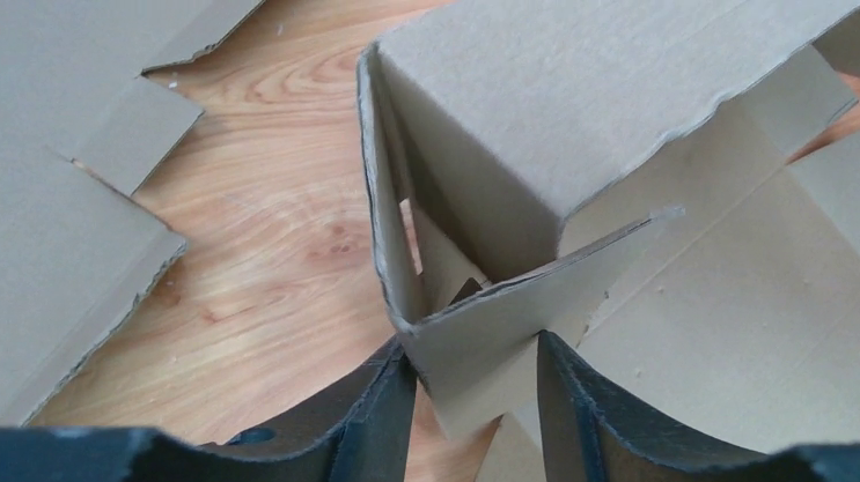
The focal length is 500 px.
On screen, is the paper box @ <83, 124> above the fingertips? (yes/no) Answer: Yes.
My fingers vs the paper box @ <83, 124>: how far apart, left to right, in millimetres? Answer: Approximately 206 mm to the left.
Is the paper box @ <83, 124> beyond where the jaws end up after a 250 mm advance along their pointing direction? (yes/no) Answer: no
